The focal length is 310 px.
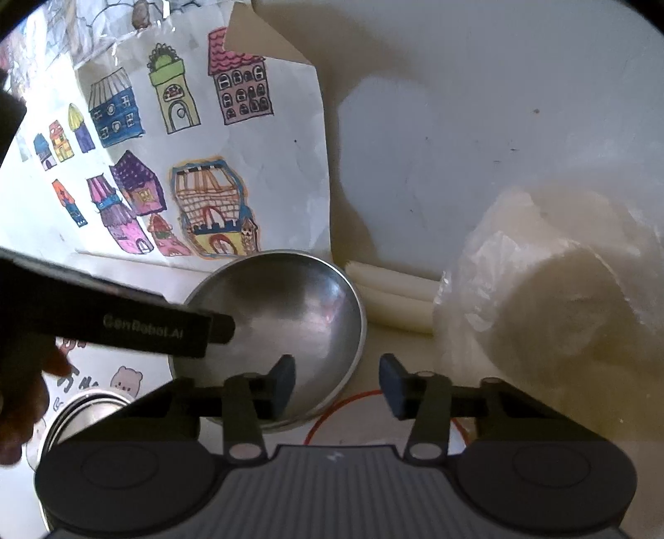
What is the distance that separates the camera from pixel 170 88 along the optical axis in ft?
0.49

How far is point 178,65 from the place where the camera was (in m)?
0.14

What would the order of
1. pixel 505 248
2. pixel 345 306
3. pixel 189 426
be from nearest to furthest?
1. pixel 189 426
2. pixel 505 248
3. pixel 345 306

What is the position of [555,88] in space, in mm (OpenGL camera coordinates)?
(111, 99, -100)

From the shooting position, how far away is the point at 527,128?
12.3 centimetres

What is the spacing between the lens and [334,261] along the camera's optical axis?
0.24 m

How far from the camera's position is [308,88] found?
0.14 meters

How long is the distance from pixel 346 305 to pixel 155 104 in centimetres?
19.3

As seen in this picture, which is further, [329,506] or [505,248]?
[505,248]

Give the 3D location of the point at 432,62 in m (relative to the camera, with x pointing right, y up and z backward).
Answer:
(0.047, 0.108, -0.115)

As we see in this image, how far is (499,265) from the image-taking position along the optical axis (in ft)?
0.31

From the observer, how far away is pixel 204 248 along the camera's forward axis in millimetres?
264

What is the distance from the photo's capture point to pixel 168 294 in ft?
0.91

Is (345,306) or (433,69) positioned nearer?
(433,69)

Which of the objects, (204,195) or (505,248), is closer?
(505,248)

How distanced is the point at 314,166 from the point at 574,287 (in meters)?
0.16

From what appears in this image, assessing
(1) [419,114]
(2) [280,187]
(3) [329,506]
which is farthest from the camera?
(2) [280,187]

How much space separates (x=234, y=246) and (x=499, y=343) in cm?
21.8

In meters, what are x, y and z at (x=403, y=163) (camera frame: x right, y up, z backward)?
(0.039, 0.070, -0.165)

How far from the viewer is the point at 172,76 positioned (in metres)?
0.14

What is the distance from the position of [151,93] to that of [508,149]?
23.0cm

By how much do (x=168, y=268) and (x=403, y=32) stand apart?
30.9 cm

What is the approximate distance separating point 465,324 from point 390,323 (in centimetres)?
9.9
